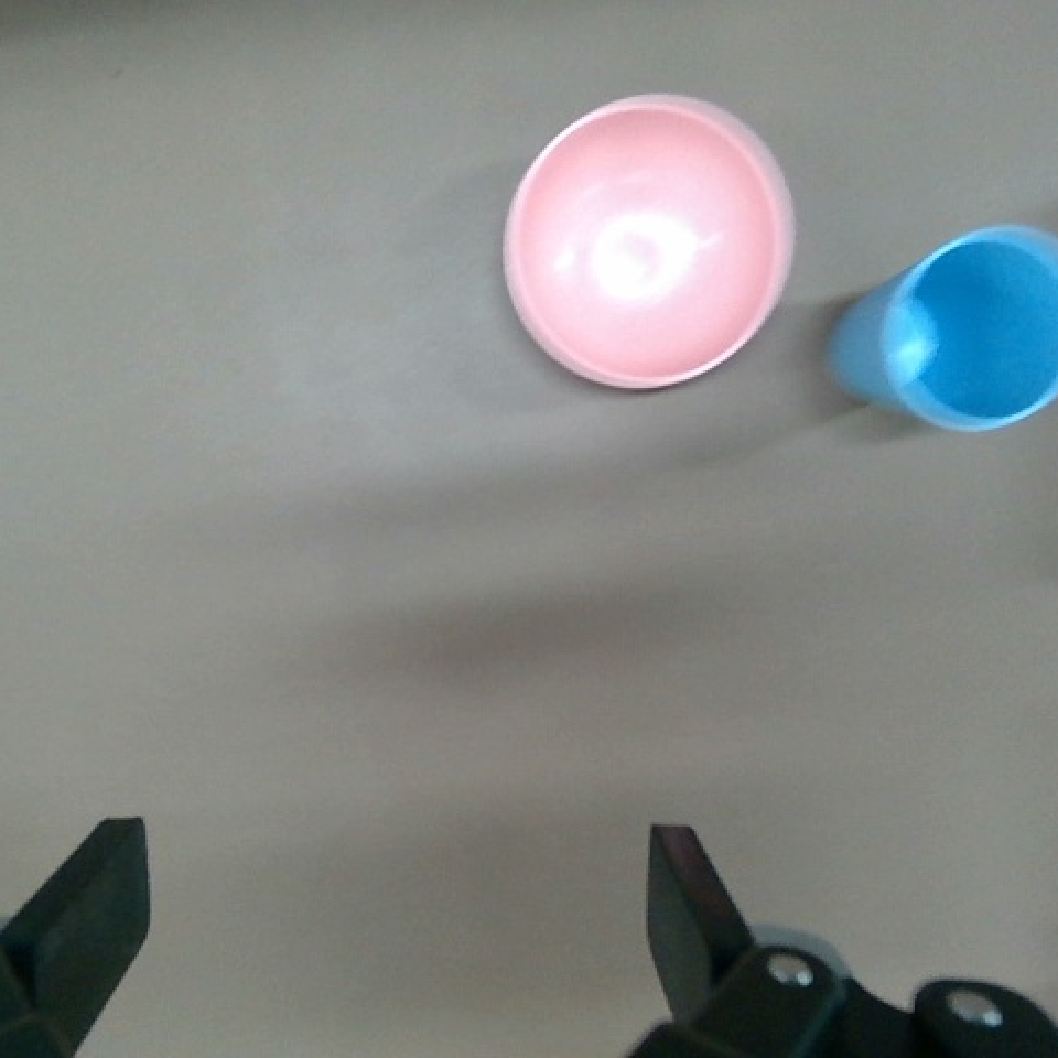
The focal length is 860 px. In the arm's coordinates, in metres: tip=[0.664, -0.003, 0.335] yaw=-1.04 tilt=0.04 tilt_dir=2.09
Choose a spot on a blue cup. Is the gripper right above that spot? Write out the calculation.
Blue cup: pixel (986, 329)
Going straight down, the gripper lands at: (462, 569)
Error right in the image ≈ 0.258 m
Error up in the image ≈ 0.126 m
Image right, in the arm's axes = (cos(yaw), sin(yaw)) = (cos(-1.04), sin(-1.04)) = (0.506, -0.862)
Image up, in the arm's axes = (-sin(yaw), cos(yaw)) = (0.862, 0.506)
Move = error right × image right + error up × image up = 0.258 × (0.506, -0.862) + 0.126 × (0.862, 0.506) = (0.239, -0.159) m
Target = tip + move = (0.664, -0.003) + (0.239, -0.159) = (0.903, -0.162) m
Distance to move = √(0.239² + (-0.159)²) = 0.287 m
Lined up (within 0.02 m)? 0.287 ≥ 0.02, so no
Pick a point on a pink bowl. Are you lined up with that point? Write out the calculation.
Pink bowl: pixel (649, 241)
Going straight down, the gripper lands at: (462, 569)
Error right in the image ≈ 0.101 m
Error up in the image ≈ 0.178 m
Image right, in the arm's axes = (cos(yaw), sin(yaw)) = (cos(-1.04), sin(-1.04)) = (0.506, -0.862)
Image up, in the arm's axes = (-sin(yaw), cos(yaw)) = (0.862, 0.506)
Move = error right × image right + error up × image up = 0.101 × (0.506, -0.862) + 0.178 × (0.862, 0.506) = (0.205, 0.003) m
Target = tip + move = (0.664, -0.003) + (0.205, 0.003) = (0.869, 0.000) m
Distance to move = √(0.205² + 0.003²) = 0.205 m
Lined up (within 0.02 m)? 0.205 ≥ 0.02, so no
